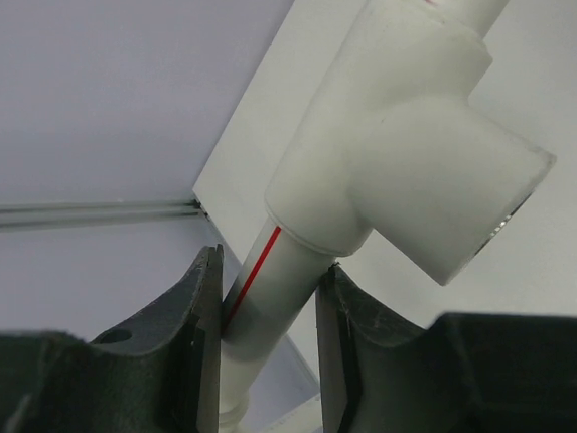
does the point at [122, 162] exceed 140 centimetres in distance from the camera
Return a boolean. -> False
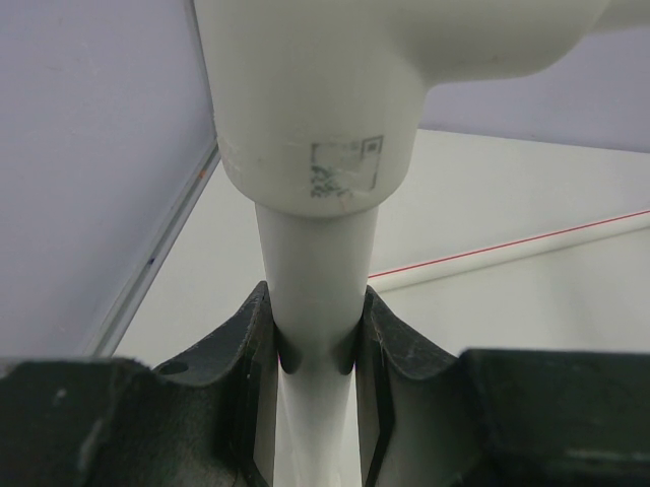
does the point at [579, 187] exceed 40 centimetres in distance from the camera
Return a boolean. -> True
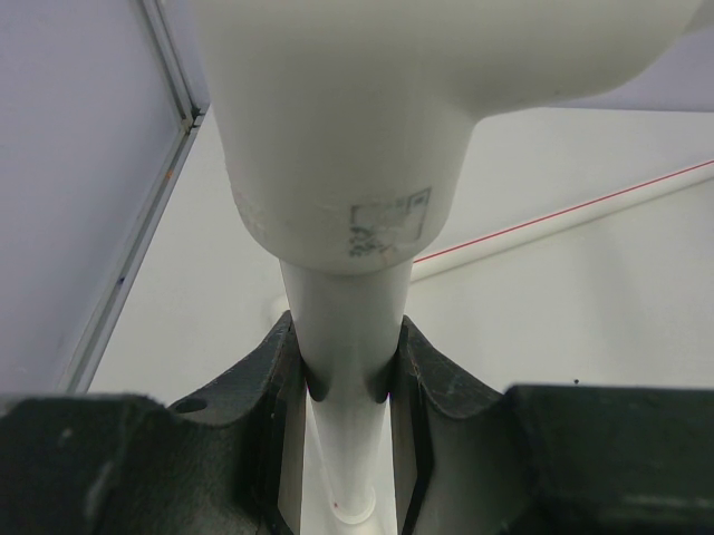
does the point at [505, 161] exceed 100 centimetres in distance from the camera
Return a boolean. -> False
